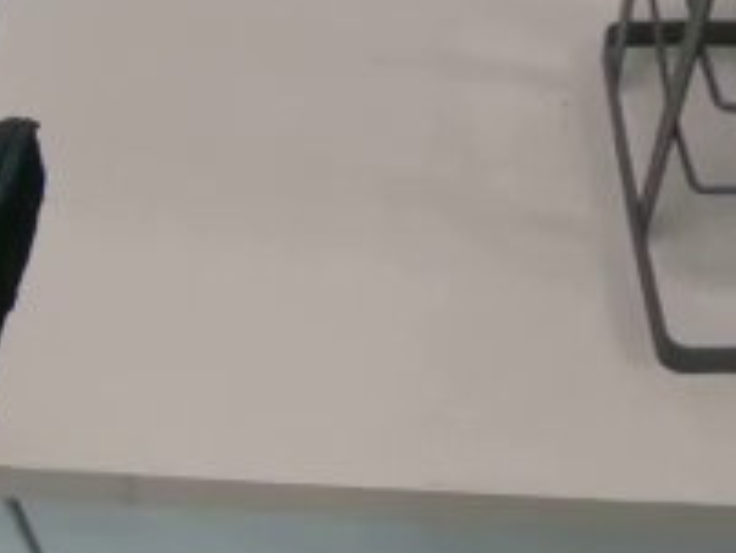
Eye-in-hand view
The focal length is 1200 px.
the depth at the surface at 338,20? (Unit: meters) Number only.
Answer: 0.456
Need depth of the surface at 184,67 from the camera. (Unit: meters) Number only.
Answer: 0.440
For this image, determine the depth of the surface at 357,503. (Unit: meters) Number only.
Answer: 0.328
